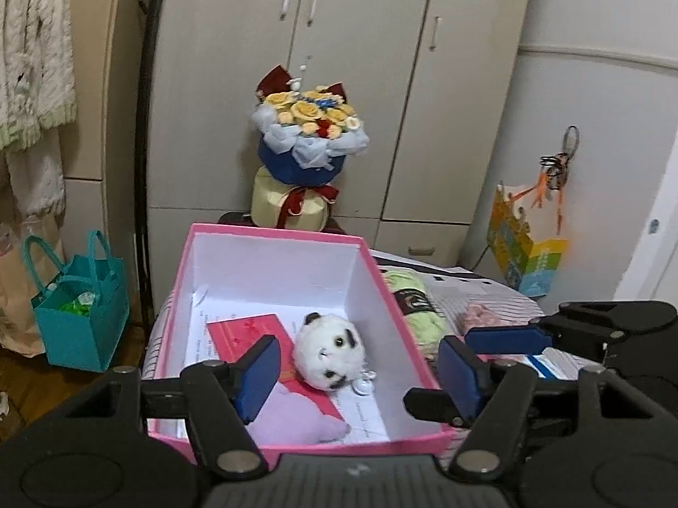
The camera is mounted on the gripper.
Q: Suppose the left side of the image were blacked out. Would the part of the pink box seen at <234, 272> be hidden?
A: yes
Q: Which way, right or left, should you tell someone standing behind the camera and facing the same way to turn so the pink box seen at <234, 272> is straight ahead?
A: left
